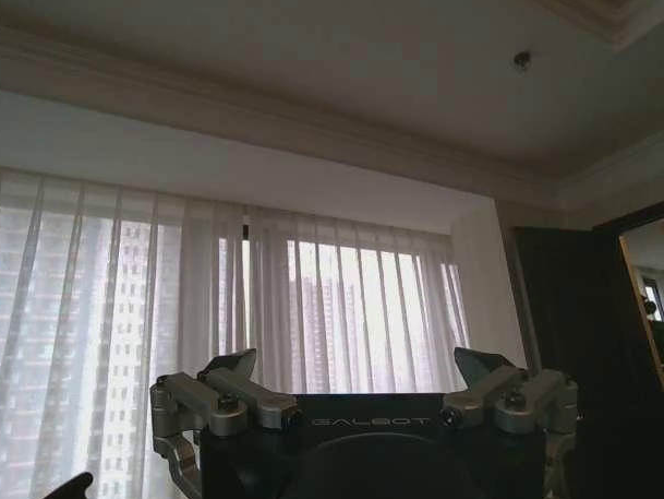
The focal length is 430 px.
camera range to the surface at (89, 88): 1.7 m
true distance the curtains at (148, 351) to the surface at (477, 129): 2.1 m
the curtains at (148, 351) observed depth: 2.3 m
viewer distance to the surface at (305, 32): 1.7 m
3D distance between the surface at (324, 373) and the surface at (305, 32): 1.9 m
